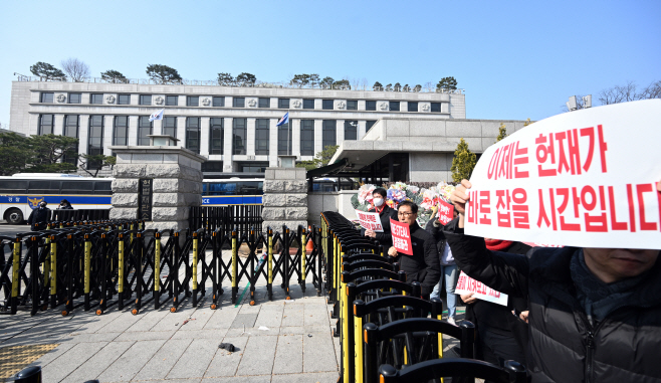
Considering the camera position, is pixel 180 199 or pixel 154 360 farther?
pixel 180 199

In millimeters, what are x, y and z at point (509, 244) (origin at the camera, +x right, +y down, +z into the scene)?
(1773, 526, 3059)

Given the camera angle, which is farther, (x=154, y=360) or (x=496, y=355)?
(x=154, y=360)

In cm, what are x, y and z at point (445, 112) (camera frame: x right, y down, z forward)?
(2051, -1415, 5516)

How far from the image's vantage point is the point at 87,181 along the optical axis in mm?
22906

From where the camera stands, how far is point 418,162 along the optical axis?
14.5m

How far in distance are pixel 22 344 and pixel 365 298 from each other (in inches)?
187

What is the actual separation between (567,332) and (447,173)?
13.7m

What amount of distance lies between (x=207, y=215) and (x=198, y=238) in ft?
21.7

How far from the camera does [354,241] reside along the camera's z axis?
14.8 feet

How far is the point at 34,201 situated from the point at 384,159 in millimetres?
25106

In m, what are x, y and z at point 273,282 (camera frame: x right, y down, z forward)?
(-1.37, 2.21, 7.47)

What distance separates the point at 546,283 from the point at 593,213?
0.52 m

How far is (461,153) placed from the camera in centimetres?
1323

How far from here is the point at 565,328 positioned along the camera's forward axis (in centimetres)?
151

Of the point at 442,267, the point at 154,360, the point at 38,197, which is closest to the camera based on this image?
the point at 154,360

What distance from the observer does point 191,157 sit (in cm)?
1195

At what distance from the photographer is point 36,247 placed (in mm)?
5051

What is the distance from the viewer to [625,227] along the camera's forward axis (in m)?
1.25

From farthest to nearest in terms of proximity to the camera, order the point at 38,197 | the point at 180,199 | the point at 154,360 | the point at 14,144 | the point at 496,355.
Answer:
the point at 14,144, the point at 38,197, the point at 180,199, the point at 154,360, the point at 496,355

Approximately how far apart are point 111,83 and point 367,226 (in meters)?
59.6

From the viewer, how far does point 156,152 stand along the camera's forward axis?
10695mm
